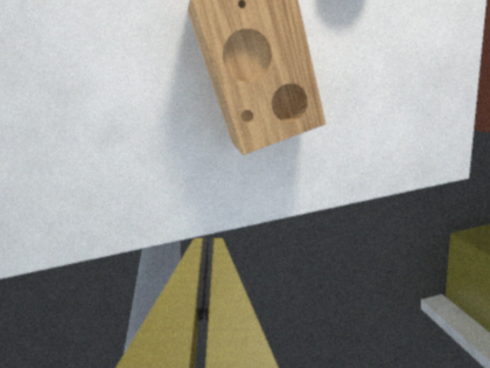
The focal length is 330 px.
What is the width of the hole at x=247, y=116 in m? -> 0.01 meters
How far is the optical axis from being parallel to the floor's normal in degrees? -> 22°
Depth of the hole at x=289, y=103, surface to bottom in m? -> 0.02 meters
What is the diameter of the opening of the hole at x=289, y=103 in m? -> 0.03 meters
